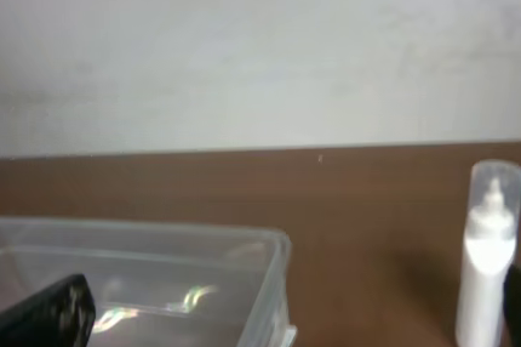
hand lateral shift for the white bottle ... 13 cm right.
tool tip to the white bottle along axis ... 15 cm.
